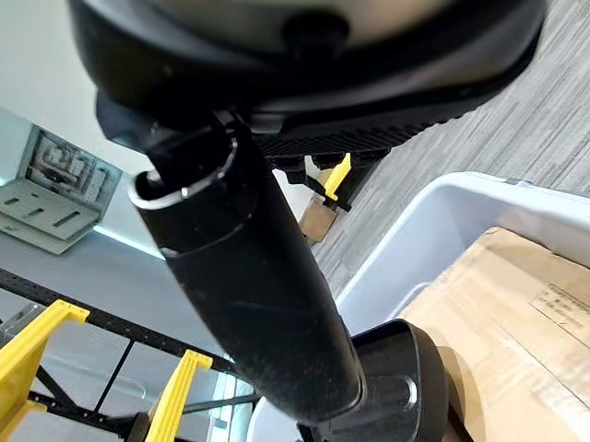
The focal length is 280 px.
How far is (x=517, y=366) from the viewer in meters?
0.258

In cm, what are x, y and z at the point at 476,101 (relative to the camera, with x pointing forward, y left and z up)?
(5.3, -3.4, 2.4)

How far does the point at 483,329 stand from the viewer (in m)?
0.297

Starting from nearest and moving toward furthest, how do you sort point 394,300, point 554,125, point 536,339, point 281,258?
point 281,258
point 536,339
point 394,300
point 554,125

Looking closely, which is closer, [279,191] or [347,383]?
[279,191]

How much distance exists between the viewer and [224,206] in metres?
0.054

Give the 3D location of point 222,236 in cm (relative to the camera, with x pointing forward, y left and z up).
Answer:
(5.6, 1.4, -0.1)

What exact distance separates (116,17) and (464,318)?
380 mm

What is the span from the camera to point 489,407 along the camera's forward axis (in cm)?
26.2

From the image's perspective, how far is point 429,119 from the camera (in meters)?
0.055

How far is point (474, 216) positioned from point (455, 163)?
2.880 feet

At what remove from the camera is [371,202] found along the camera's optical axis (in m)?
1.540

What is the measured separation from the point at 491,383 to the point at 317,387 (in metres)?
0.277

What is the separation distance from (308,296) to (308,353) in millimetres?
18

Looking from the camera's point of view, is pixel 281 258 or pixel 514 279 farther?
pixel 514 279

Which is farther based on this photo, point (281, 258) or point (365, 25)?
point (281, 258)

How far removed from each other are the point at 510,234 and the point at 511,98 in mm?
963

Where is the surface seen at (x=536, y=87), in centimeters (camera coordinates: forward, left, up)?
(89.1, -78.2, 46.3)

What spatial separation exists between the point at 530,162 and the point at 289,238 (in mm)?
1006

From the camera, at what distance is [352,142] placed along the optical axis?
0.069 meters

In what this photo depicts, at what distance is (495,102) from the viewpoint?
3.390 ft

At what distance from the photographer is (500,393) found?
260 millimetres

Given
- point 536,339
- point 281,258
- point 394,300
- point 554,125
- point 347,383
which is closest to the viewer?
point 281,258
